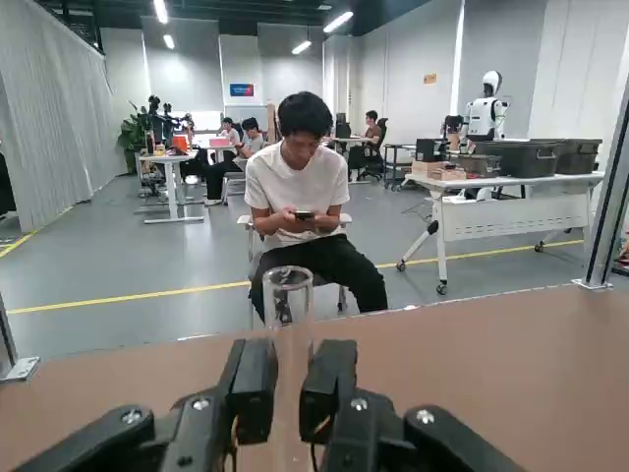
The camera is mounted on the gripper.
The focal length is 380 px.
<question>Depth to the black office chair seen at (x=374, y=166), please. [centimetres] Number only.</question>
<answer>639.0</answer>
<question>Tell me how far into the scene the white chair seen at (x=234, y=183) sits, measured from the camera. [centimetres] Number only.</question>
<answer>634.6</answer>
